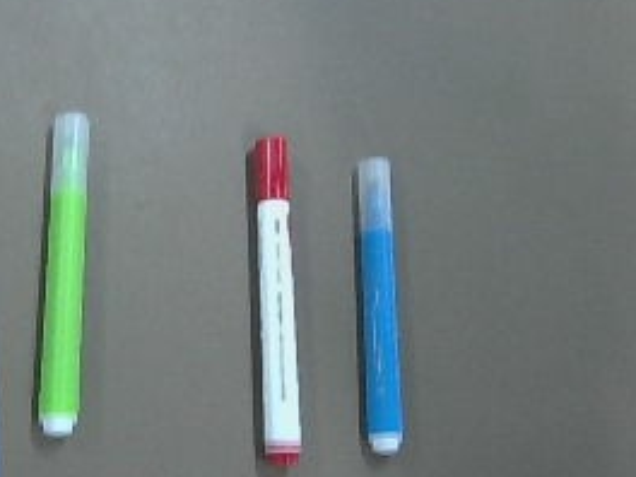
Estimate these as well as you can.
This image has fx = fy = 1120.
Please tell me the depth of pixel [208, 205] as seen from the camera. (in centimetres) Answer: 49.4 cm
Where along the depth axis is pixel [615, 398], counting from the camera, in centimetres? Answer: 56.0 cm
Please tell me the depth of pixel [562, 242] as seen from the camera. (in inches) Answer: 22.4 in
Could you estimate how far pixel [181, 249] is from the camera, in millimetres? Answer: 485 mm
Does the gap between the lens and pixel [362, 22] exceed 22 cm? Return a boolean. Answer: true
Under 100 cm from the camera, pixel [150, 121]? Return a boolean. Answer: true
